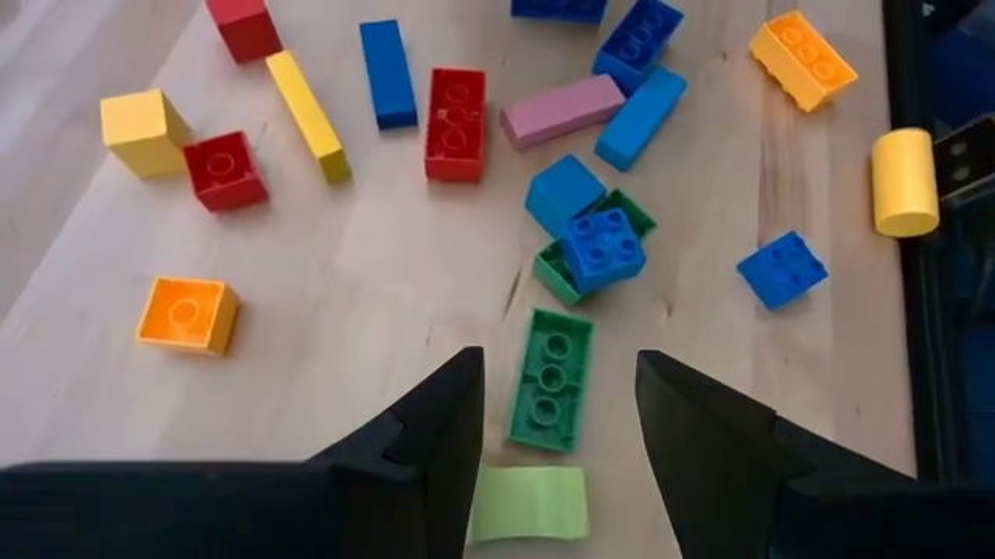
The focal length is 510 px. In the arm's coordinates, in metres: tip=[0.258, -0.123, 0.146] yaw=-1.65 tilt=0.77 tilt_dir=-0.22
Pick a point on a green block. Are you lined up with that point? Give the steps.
Green block: at (544, 421)
Where the gripper would land if lowered vertically: (483, 444)
Error right in the picture ≈ 0.026 m
Error up in the picture ≈ 0.008 m
Picture right, in the arm's axes = (cos(yaw), sin(yaw)) = (cos(-1.65), sin(-1.65)) = (-0.079, -0.997)
Picture up, in the arm's axes = (-sin(yaw), cos(yaw)) = (0.997, -0.079)
Move = error right * picture right + error up * picture up = 0.026 * (-0.079, -0.997) + 0.008 * (0.997, -0.079) = (0.006, -0.027) m
Goal = tip + move = (0.258, -0.123) + (0.006, -0.027) = (0.264, -0.150) m
Distance to move = sqrt(0.006^2 + (-0.027)^2) = 0.028 m
Lined up (within 0.02 m)? 0.028 >= 0.02, so no
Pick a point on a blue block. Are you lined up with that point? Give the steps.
Blue block: at (638, 121)
Where the gripper would land if lowered vertically: (483, 444)
Error right in the picture ≈ 0.090 m
Error up in the picture ≈ 0.186 m
Picture right, in the arm's axes = (cos(yaw), sin(yaw)) = (cos(-1.65), sin(-1.65)) = (-0.079, -0.997)
Picture up, in the arm's axes = (-sin(yaw), cos(yaw)) = (0.997, -0.079)
Move = error right * picture right + error up * picture up = 0.090 * (-0.079, -0.997) + 0.186 * (0.997, -0.079) = (0.178, -0.104) m
Goal = tip + move = (0.258, -0.123) + (0.178, -0.104) = (0.436, -0.227) m
Distance to move = sqrt(0.178^2 + (-0.104)^2) = 0.206 m
Lined up (within 0.02 m)? 0.206 >= 0.02, so no
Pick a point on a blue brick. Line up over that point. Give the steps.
Blue brick: at (782, 270)
Where the gripper would land if lowered vertically: (483, 444)
Error right in the picture ≈ 0.160 m
Error up in the picture ≈ 0.090 m
Picture right, in the arm's axes = (cos(yaw), sin(yaw)) = (cos(-1.65), sin(-1.65)) = (-0.079, -0.997)
Picture up, in the arm's axes = (-sin(yaw), cos(yaw)) = (0.997, -0.079)
Move = error right * picture right + error up * picture up = 0.160 * (-0.079, -0.997) + 0.090 * (0.997, -0.079) = (0.077, -0.167) m
Goal = tip + move = (0.258, -0.123) + (0.077, -0.167) = (0.335, -0.290) m
Distance to move = sqrt(0.077^2 + (-0.167)^2) = 0.184 m
Lined up already (within 0.02 m)? 0.184 >= 0.02, so no
